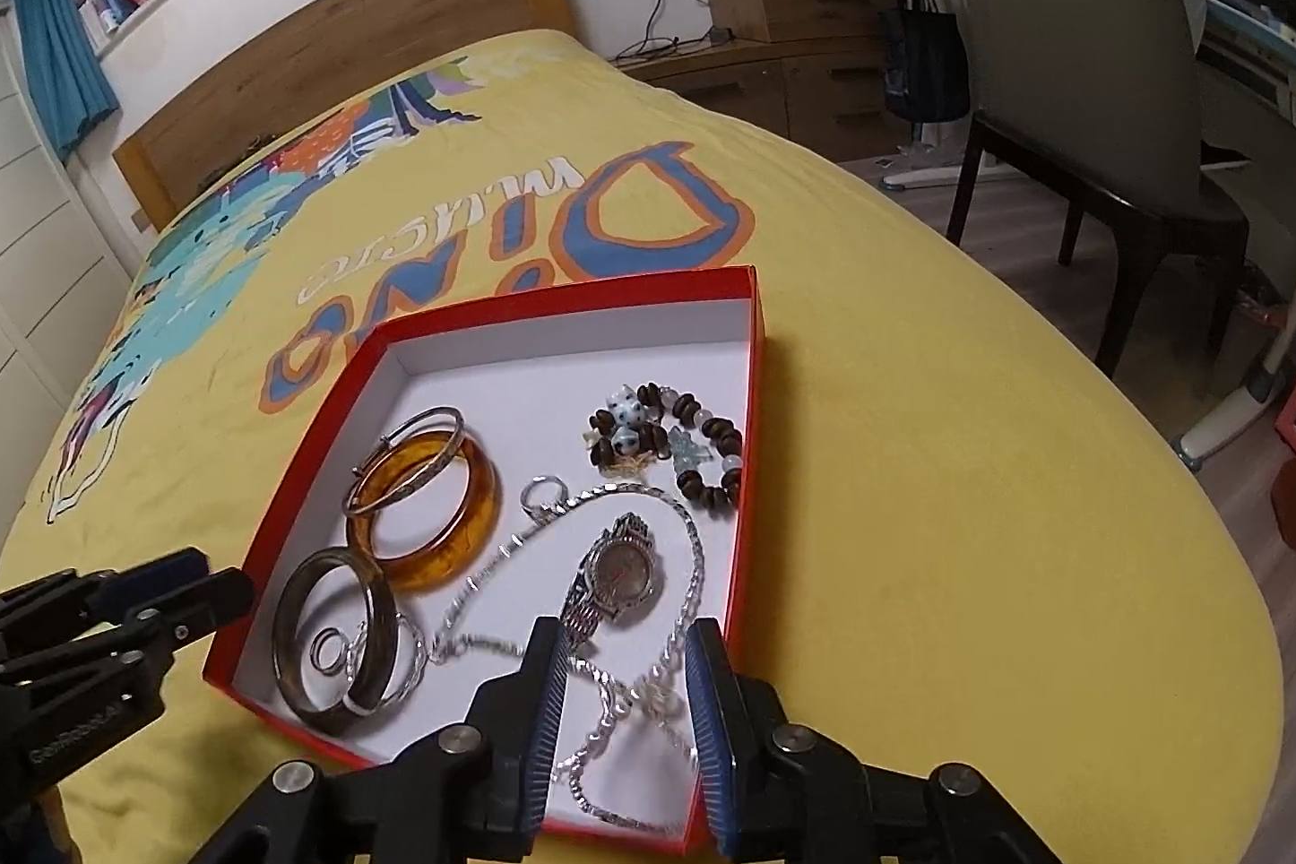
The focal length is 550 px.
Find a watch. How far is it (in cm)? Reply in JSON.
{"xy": [619, 574], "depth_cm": 18.5}
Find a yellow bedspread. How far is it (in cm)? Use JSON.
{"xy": [993, 574], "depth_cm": 14.8}
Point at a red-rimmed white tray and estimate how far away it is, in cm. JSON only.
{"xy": [524, 364], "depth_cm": 26.8}
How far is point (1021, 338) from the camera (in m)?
0.210
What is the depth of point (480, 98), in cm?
86.9
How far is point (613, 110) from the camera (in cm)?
56.5
